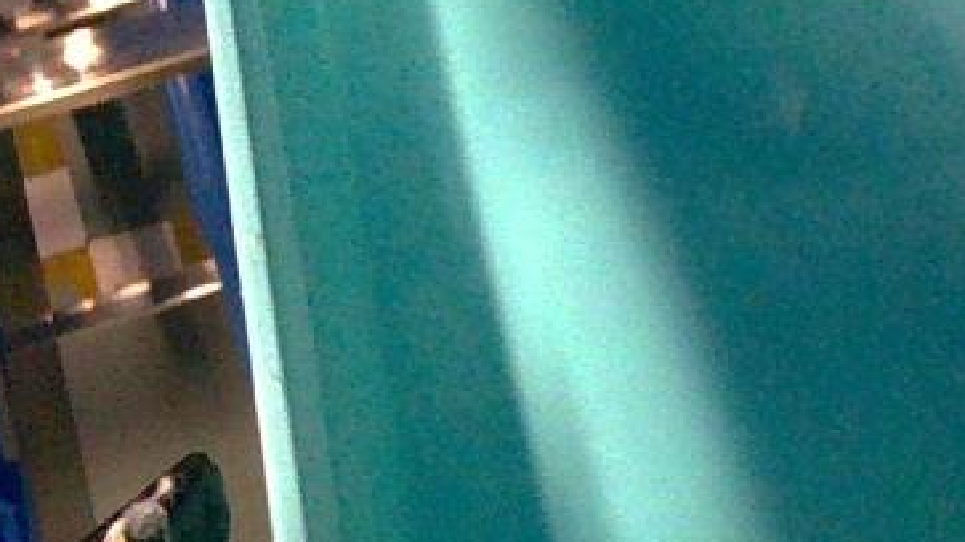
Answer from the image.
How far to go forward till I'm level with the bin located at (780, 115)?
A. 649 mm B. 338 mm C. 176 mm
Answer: C.
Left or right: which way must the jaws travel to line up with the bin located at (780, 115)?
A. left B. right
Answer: B.
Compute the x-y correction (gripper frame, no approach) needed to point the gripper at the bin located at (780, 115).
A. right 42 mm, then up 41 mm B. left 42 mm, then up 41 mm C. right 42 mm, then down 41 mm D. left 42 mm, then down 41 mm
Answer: C.
